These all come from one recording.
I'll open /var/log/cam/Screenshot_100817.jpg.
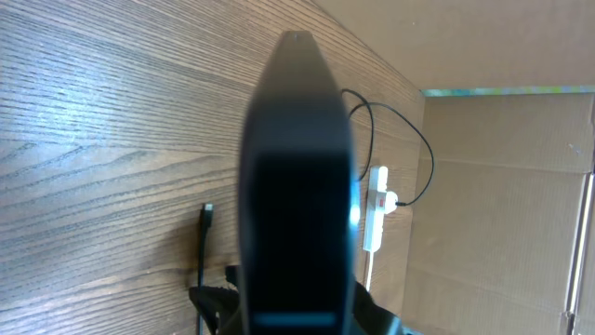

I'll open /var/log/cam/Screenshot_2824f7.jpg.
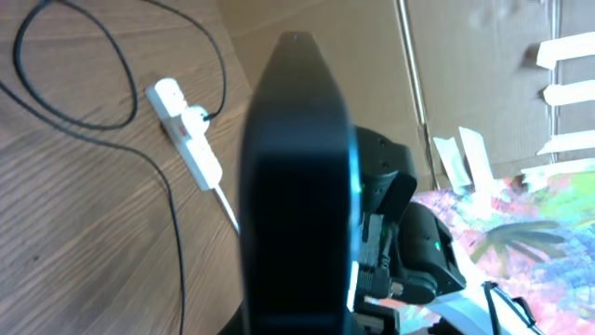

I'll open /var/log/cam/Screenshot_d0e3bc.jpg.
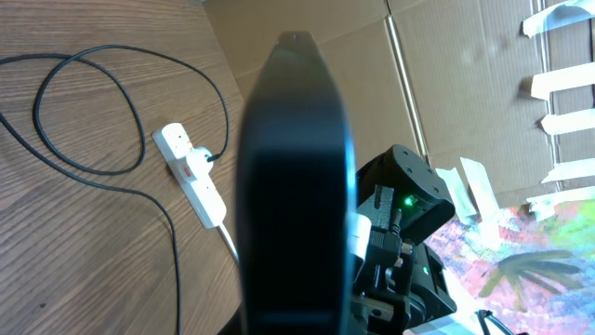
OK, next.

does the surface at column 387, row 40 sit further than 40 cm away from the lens Yes
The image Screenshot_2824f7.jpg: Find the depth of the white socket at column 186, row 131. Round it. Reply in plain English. The white socket at column 186, row 131 has a depth from the camera of 49 cm.
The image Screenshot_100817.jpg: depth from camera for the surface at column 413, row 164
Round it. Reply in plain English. The camera sees the surface at column 413, row 164 at a depth of 99 cm.
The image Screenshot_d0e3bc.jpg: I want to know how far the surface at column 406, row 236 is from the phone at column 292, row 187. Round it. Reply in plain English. The estimated distance from the phone at column 292, row 187 to the surface at column 406, row 236 is 23 cm.
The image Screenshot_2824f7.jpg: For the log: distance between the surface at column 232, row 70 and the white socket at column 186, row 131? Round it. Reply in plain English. In the real scene, the surface at column 232, row 70 and the white socket at column 186, row 131 are separated by 36 cm, point to point.
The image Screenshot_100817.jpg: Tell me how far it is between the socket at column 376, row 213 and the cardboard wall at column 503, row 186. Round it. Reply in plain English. The distance separating the socket at column 376, row 213 and the cardboard wall at column 503, row 186 is roughly 46 cm.
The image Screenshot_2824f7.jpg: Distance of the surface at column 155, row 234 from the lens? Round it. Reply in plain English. The surface at column 155, row 234 appears at a camera distance of 45 cm.
